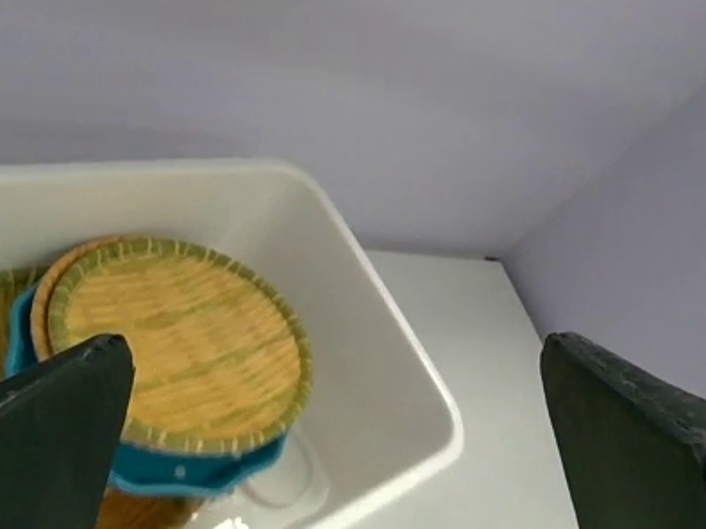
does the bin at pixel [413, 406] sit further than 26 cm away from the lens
Yep
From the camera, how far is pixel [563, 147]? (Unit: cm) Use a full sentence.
The estimated depth of pixel [563, 147] from the camera is 84.1 cm.
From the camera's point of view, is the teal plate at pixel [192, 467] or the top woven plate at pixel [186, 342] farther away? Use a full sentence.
Of the top woven plate at pixel [186, 342] and the teal plate at pixel [192, 467], the one with the larger depth is the top woven plate.
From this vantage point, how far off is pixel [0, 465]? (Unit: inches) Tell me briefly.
The camera sees pixel [0, 465] at a depth of 3.9 in.
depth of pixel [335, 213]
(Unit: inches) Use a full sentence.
From the viewpoint of this photo, pixel [335, 213] is 22.8 in away.
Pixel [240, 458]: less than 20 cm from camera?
Nope
